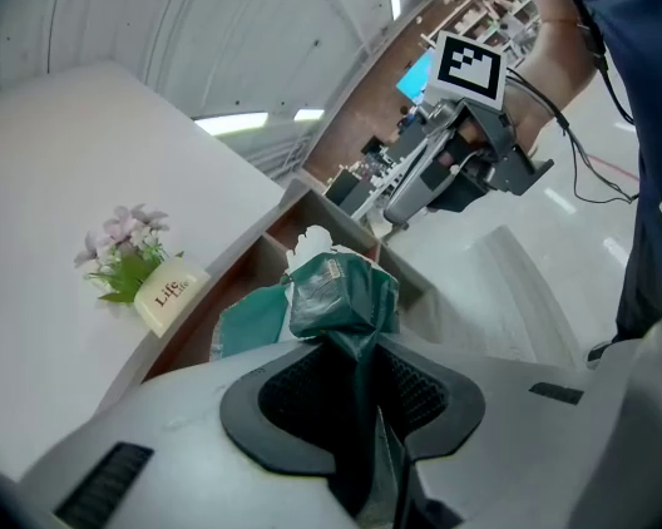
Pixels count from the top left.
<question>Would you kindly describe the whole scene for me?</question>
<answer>A gripper in the foreground holds a crinkled green item above an open wooden compartment beside a white surface. On the white surface is a cream pot of pale flowers with the word "Life" on it. In the background, a person's arm is next to a grey device with a black-and-white square marker, in a large room with desks and bright ceiling lights.</answer>
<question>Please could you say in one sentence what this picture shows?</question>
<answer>This picture shows a gripper holding a green, shiny item over a divided compartment, with a flower pot on a white surface to the left and another device with a square marker near a person's arm.</answer>
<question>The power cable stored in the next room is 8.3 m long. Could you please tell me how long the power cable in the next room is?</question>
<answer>It is 8.3 m long.</answer>
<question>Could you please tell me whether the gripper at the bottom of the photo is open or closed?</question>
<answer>The gripper's jaws are closed around a dark green, crinkled item.</answer>
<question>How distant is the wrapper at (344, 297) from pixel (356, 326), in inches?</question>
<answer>0.6 in</answer>
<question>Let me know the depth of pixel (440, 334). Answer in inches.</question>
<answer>19.8 in</answer>
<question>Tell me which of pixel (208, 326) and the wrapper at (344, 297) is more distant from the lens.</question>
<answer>pixel (208, 326)</answer>
